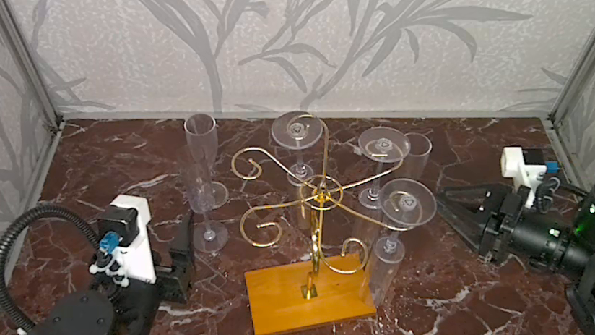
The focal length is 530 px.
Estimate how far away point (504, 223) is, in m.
0.586
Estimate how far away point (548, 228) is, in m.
0.599
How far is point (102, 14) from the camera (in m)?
1.074
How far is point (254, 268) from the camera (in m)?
0.985
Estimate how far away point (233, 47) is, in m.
1.142
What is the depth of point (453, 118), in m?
1.248
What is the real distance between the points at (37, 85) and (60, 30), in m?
0.150
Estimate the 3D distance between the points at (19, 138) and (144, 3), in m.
0.408
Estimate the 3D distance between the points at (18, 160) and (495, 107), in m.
1.097
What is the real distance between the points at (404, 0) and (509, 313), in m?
0.620
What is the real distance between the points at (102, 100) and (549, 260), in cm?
100.4
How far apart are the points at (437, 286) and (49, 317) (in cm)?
71.4
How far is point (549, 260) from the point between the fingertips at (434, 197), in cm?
14.8
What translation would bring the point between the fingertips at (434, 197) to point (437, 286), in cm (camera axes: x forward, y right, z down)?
29.7, 9.0, 18.1
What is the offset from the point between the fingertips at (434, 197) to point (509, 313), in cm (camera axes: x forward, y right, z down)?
26.2, 20.7, 22.1
